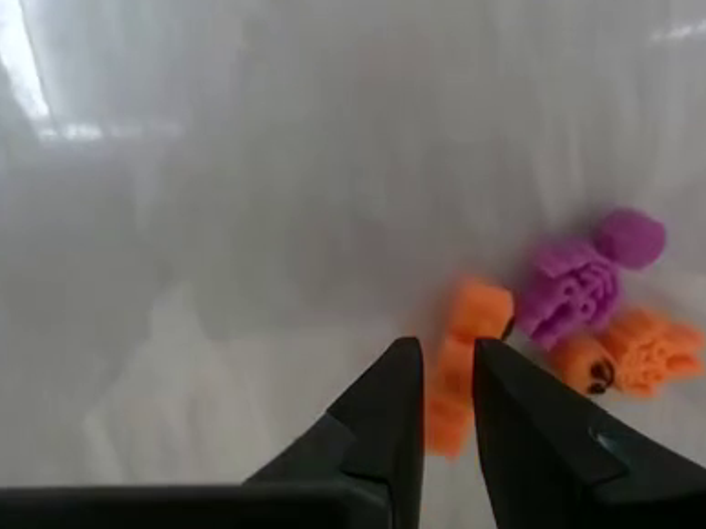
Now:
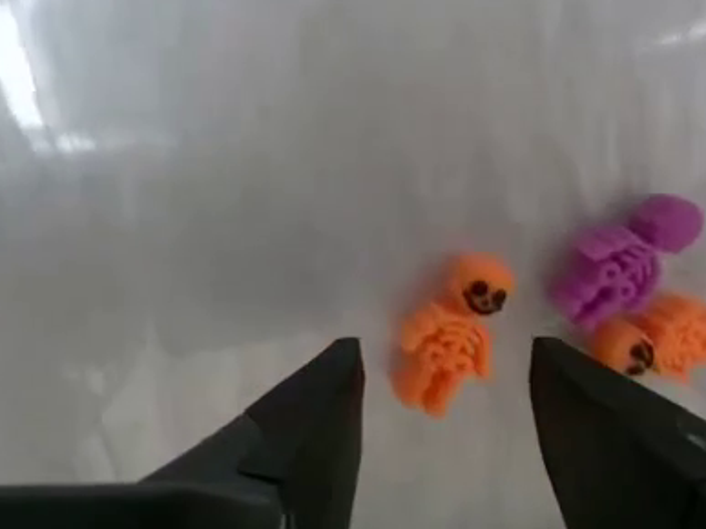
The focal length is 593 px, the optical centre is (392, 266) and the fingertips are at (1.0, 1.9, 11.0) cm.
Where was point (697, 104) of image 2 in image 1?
[668, 111]
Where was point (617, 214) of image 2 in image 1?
[580, 227]
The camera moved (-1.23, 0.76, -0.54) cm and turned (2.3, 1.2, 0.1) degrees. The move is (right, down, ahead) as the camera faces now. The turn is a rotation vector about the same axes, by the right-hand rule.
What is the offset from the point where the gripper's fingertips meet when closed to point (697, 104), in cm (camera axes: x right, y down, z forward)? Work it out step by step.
Same point in image 1: (668, 111)
Lens distortion: small
With the camera's turn undone = (668, 111) rotated by (-2.3, -1.2, -0.1) degrees = (650, 137)
Shift in x = 650 - 697 = -47 px
Pixels from centre = 650 - 392 = 258 px
Depth = (focal length * move right - pixels from centre * move ahead) / shift = (593 * (-1.23) - 258 * (-0.54)) / (-47) = (-729.39 - (-139.32)) / (-47) = -590.07 / (-47) = 12.6 cm
Right of the camera = (x - centre x) * depth / focal length = (697 - 392) * 12.6 / 593 = 6.5 cm
Down from the camera = (y - centre y) * depth / focal length = (104 - 266) * 12.6 / 593 = -3.4 cm
From the fingertips = (right, down, depth) - fingertips = (6.5, -3.4, 12.6) - (1.0, 1.9, 11.0) = (5.5, -5.3, 1.6) cm
Would closing now pinch that exact spot? no
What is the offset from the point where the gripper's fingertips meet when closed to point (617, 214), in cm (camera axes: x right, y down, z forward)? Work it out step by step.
Same point in image 1: (580, 227)
Lens distortion: small
With the camera's turn undone = (580, 227) rotated by (-2.3, -1.2, -0.1) degrees = (566, 251)
Shift in x = 566 - 617 = -51 px
Pixels from centre = 566 - 392 = 174 px
Depth = (focal length * move right - pixels from centre * move ahead) / shift = (593 * (-1.23) - 174 * (-0.54)) / (-51) = (-729.39 - (-93.96)) / (-51) = -635.43 / (-51) = 12.5 cm
Right of the camera = (x - centre x) * depth / focal length = (617 - 392) * 12.5 / 593 = 4.7 cm
Down from the camera = (y - centre y) * depth / focal length = (214 - 266) * 12.5 / 593 = -1.1 cm
From the fingertips = (right, down, depth) - fingertips = (4.7, -1.1, 12.5) - (1.0, 1.9, 11.0) = (3.7, -3.0, 1.5) cm
Would closing now pinch that exact spot? no
